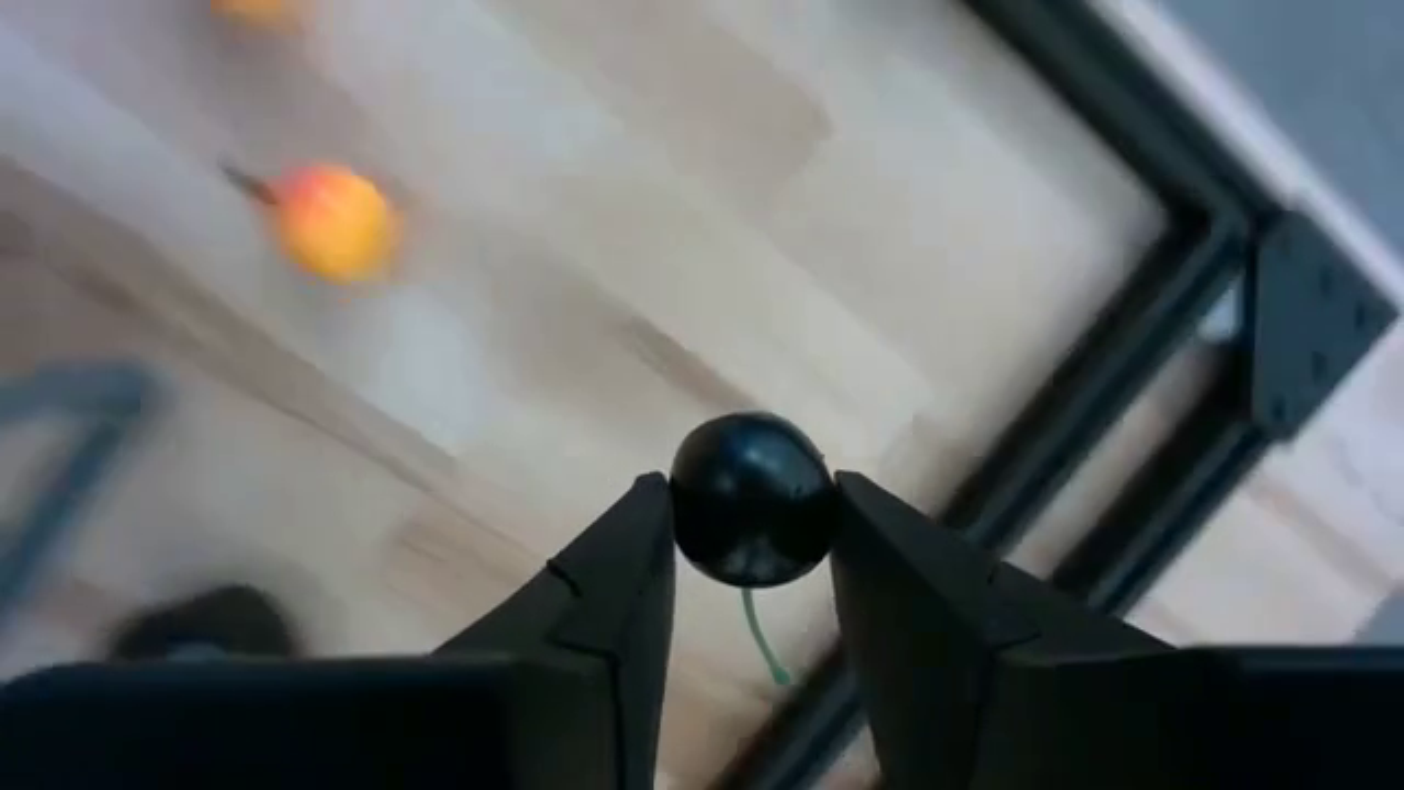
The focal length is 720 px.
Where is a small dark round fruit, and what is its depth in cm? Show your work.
Pixel: (749, 488)
Edge pixels: (746, 414), (762, 587)
Size in the image = √((762 - 746)² + (587 - 414)²) = 174 px
Actual size ≈ 2.5 cm
Depth = focal length × actual size / size in the image = 720 × 2.5 / 174 = 10.3 cm
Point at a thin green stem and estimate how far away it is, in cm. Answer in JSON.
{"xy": [760, 637], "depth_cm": 26.4}
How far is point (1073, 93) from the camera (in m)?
0.233
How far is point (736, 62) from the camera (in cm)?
22.3
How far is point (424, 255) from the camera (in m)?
0.222
